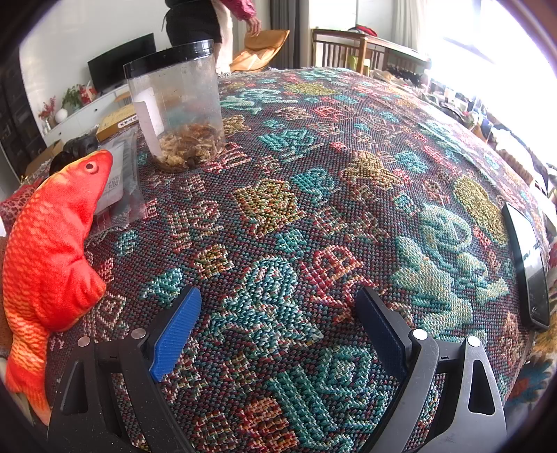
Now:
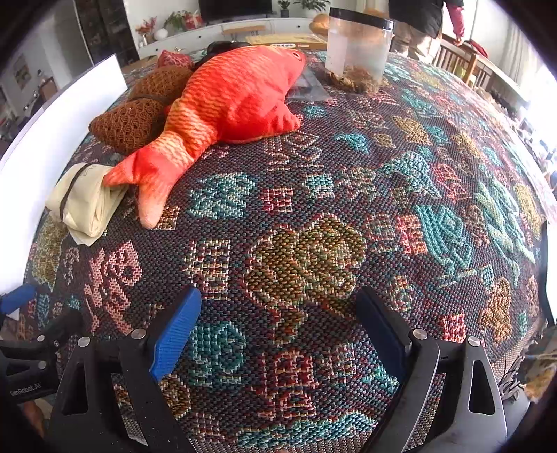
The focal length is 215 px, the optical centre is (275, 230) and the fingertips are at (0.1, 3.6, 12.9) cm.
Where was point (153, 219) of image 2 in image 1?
out of view
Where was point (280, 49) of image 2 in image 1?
[70, 171]
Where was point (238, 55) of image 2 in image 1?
[24, 217]
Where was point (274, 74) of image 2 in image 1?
[56, 230]
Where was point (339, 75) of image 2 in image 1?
[161, 155]
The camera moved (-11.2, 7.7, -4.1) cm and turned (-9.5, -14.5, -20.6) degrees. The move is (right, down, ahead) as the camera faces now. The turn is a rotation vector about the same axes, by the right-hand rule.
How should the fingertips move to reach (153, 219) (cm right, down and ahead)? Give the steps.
Match in image 1: out of view, so can't triangulate
Depth by eye ≈ 13.6 cm
Right of the camera ≈ -8.8 cm
Down from the camera ≈ -0.8 cm
From the fingertips = (right, down, depth) − fingertips = (-8.8, -0.8, 13.6) − (0.1, 3.6, 12.9) = (-8.9, -4.4, 0.7) cm
Between the fingers? no
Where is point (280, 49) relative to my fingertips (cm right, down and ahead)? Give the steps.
Match in image 1: (70, 171)
Lens distortion: too large to triangulate
Depth by eye ≈ 16.9 cm
Right of the camera ≈ 0.5 cm
Down from the camera ≈ -19.3 cm
From the fingertips = (right, down, depth) − fingertips = (0.5, -19.3, 16.9) − (0.1, 3.6, 12.9) = (0.4, -22.9, 4.0) cm
Between the fingers? no
